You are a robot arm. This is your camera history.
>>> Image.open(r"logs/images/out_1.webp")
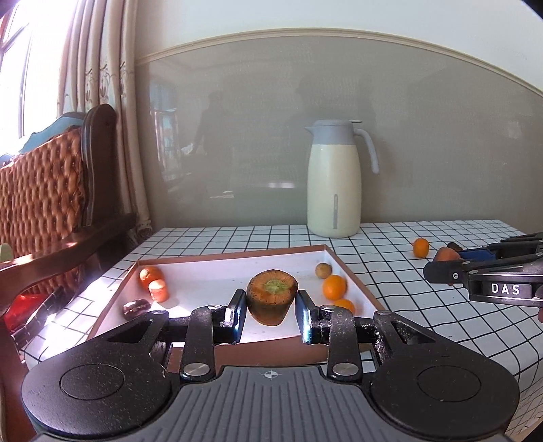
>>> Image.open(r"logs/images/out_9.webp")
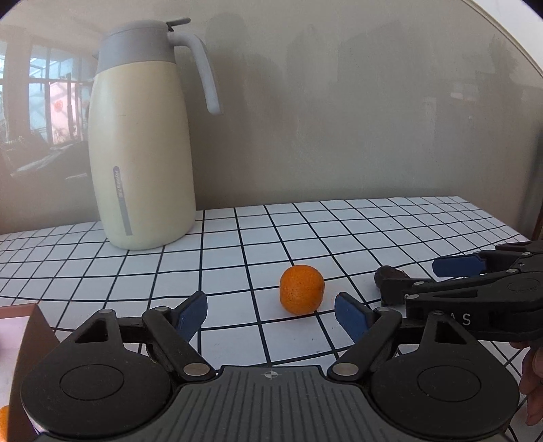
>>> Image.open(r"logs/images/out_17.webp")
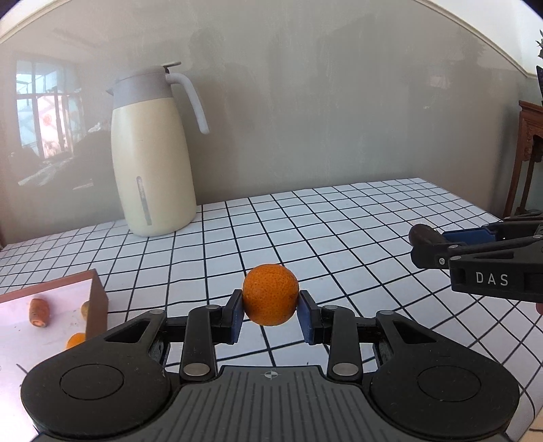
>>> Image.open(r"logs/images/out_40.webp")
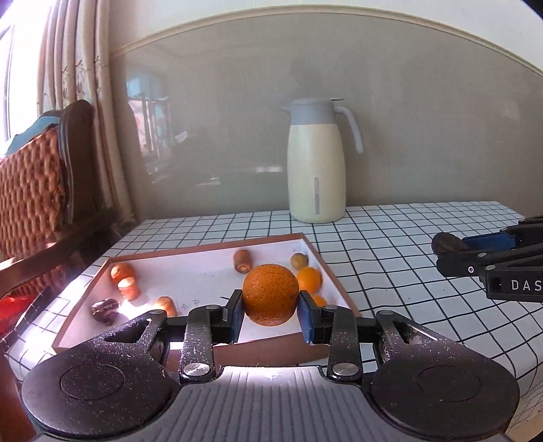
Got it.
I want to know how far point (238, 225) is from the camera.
588 mm

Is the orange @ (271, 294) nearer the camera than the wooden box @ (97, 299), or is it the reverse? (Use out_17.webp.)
the orange

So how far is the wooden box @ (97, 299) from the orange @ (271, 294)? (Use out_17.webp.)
199 mm

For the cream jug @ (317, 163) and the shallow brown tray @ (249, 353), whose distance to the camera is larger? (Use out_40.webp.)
the cream jug

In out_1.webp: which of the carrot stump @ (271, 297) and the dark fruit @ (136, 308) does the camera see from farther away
the dark fruit

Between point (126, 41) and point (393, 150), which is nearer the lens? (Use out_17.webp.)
point (126, 41)

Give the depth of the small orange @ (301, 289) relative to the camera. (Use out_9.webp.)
181 mm

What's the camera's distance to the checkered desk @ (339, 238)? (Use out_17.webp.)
359 mm

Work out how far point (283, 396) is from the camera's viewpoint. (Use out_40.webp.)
52 mm

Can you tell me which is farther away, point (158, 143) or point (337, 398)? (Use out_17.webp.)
point (158, 143)

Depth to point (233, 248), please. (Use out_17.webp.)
349 mm

